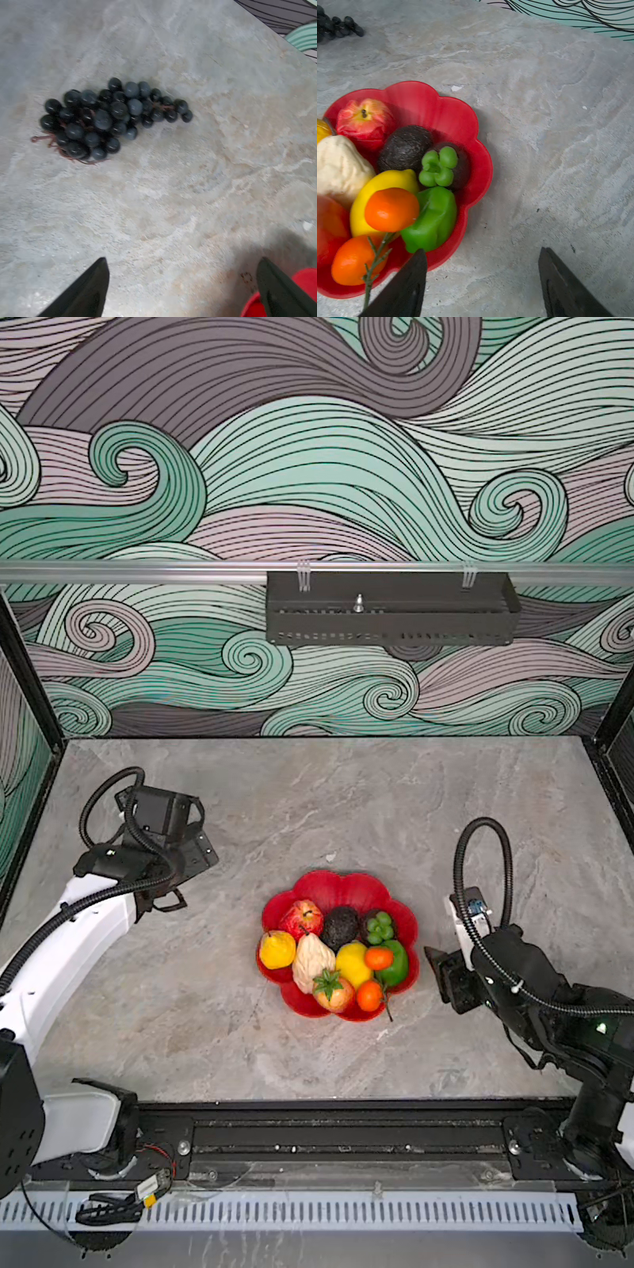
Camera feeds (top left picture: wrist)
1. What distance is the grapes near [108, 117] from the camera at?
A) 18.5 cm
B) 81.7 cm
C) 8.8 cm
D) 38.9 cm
A) 18.5 cm
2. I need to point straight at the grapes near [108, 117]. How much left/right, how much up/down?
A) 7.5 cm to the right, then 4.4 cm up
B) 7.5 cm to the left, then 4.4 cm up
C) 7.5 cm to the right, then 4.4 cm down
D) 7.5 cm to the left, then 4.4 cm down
B) 7.5 cm to the left, then 4.4 cm up
